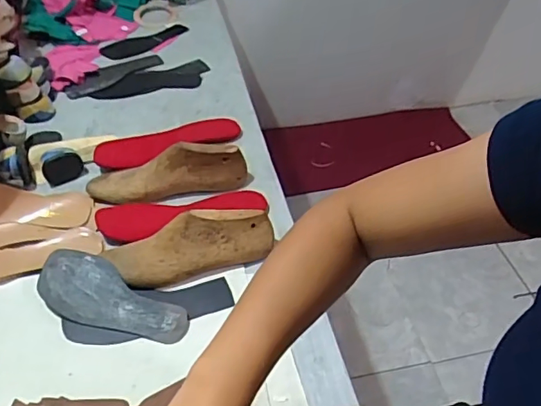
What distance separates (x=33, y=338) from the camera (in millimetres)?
624

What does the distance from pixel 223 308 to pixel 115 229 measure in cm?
20.3

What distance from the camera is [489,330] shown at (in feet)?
5.017

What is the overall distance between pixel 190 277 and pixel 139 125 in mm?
360

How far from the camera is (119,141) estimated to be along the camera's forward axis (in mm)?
905

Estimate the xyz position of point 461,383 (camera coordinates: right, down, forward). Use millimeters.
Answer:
(519, 493, 1407)

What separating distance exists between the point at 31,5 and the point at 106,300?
102.1cm

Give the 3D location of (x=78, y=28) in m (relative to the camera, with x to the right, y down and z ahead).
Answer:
(-0.447, -0.407, 1.203)

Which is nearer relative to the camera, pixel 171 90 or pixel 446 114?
pixel 171 90

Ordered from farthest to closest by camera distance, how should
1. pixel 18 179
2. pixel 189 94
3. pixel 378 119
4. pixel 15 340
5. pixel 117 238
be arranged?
1. pixel 378 119
2. pixel 189 94
3. pixel 18 179
4. pixel 117 238
5. pixel 15 340

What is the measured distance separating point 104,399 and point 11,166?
1.403 ft

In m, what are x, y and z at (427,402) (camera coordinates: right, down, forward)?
(0.421, 0.535, 1.384)

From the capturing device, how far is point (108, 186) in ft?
2.580

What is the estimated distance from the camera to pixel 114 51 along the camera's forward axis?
1.163 meters

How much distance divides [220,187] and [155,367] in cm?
30.9

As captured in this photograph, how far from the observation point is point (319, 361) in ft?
1.933

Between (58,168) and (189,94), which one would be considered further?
(189,94)

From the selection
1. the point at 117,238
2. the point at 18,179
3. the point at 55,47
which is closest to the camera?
the point at 117,238

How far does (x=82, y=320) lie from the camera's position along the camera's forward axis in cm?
63.8

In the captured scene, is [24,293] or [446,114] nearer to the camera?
[24,293]

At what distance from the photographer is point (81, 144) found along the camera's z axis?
0.877m

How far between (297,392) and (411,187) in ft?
1.001

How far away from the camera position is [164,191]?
792mm
